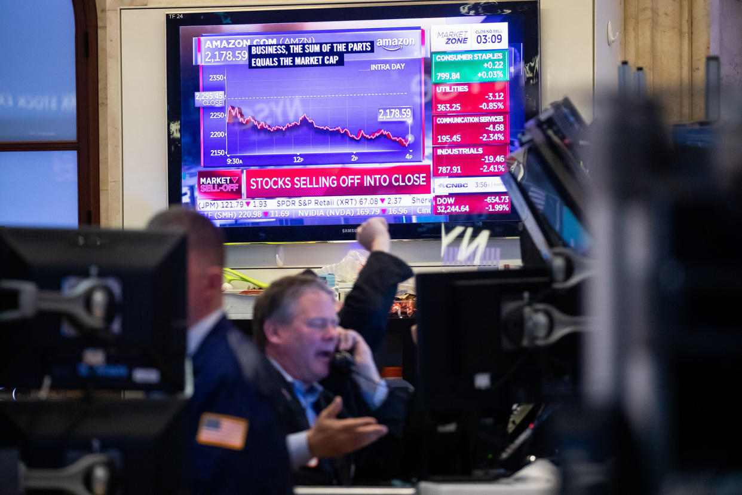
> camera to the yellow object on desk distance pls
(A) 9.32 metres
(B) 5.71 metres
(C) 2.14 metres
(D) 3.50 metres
(D) 3.50 metres
